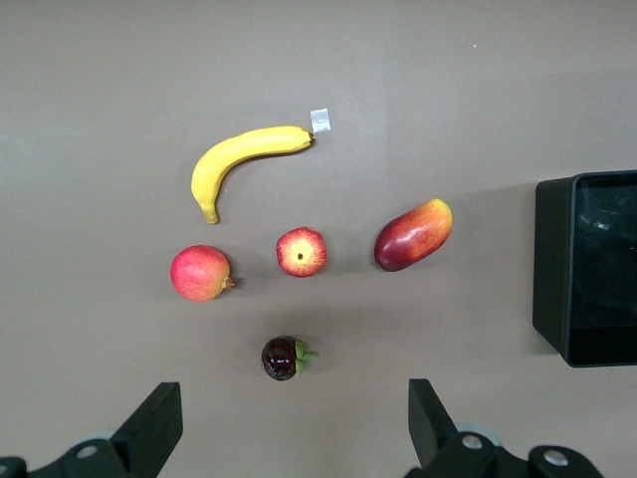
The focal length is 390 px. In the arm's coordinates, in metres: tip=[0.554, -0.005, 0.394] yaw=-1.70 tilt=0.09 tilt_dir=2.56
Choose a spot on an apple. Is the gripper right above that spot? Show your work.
Apple: pixel (302, 254)
Going straight down, the gripper lands at: (324, 246)
Gap right in the picture ≈ -0.027 m
Gap up in the picture ≈ -0.008 m
Picture right, in the arm's axes = (cos(yaw), sin(yaw)) = (cos(-1.70), sin(-1.70)) = (-0.129, -0.992)
Picture up, in the arm's axes = (-sin(yaw), cos(yaw)) = (0.992, -0.129)
Move = gap right × picture right + gap up × picture up = -0.027 × (-0.129, -0.992) + (-0.008) × (0.992, -0.129) = (-0.004, 0.028) m
Target = tip + move = (0.554, -0.005) + (-0.004, 0.028) = (0.550, 0.023) m
Distance to move = √((-0.004)² + 0.028²) = 0.028 m
Lined up (within 0.02 m)? 0.028 ≥ 0.02, so no
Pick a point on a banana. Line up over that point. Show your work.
Banana: pixel (275, 139)
Going straight down, the gripper lands at: (324, 246)
Gap right in the picture ≈ -0.061 m
Gap up in the picture ≈ 0.139 m
Picture right, in the arm's axes = (cos(yaw), sin(yaw)) = (cos(-1.70), sin(-1.70)) = (-0.129, -0.992)
Picture up, in the arm's axes = (-sin(yaw), cos(yaw)) = (0.992, -0.129)
Move = gap right × picture right + gap up × picture up = -0.061 × (-0.129, -0.992) + 0.139 × (0.992, -0.129) = (0.146, 0.043) m
Target = tip + move = (0.554, -0.005) + (0.146, 0.043) = (0.700, 0.038) m
Distance to move = √(0.146² + 0.043²) = 0.152 m
Lined up already (within 0.02 m)? 0.152 ≥ 0.02, so no
